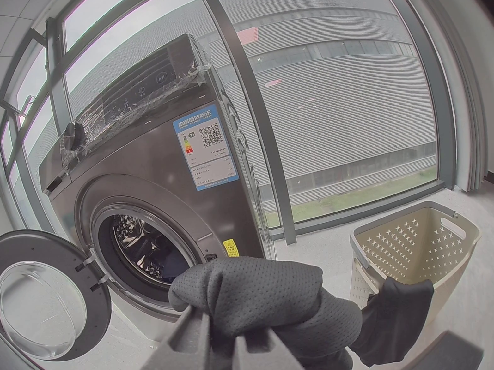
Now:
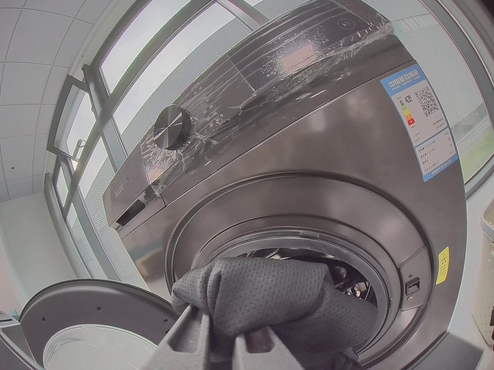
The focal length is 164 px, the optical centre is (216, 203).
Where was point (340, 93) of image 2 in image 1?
[147, 131]
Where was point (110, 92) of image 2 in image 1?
[66, 50]
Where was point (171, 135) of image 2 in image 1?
[71, 141]
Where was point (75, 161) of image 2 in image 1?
[22, 117]
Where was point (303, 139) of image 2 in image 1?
[128, 156]
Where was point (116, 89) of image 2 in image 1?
[73, 48]
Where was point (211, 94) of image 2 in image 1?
[90, 120]
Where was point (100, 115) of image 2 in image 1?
[53, 73]
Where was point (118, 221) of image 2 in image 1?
[47, 188]
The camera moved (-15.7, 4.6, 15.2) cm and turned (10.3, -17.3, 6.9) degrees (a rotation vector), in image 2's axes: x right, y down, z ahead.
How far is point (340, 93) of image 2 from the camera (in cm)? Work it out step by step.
In image 1: (147, 131)
Lens distortion: too large to triangulate
Depth by eye ≈ 11.3 cm
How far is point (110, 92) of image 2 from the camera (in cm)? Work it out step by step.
In image 1: (66, 50)
Lens distortion: too large to triangulate
Depth by eye ≈ 138.3 cm
